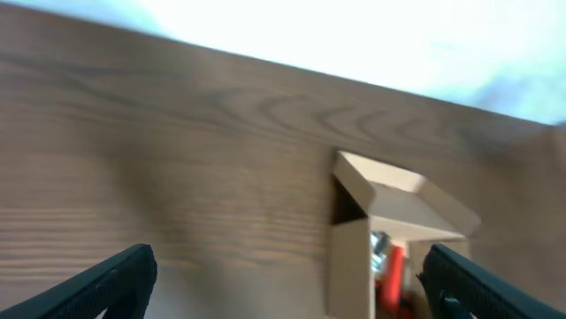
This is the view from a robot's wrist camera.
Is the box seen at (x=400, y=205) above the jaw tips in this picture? yes
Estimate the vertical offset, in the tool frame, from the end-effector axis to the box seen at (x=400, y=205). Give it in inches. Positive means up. -8.1
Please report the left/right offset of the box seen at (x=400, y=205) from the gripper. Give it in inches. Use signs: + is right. 7.6
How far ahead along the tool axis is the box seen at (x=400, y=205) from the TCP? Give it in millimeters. 326
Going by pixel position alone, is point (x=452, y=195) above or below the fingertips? above
